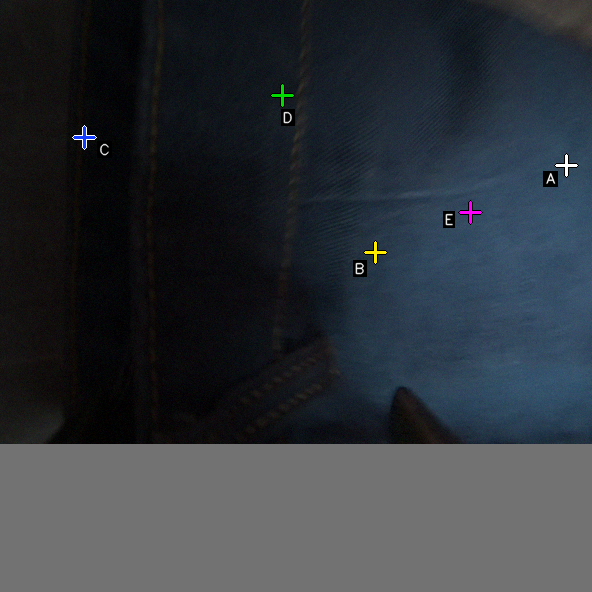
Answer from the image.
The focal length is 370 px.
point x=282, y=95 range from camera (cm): 9.3
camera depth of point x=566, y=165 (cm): 17.3
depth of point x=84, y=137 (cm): 10.4
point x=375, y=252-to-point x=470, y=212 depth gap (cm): 2.0
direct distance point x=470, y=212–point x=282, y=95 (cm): 8.7
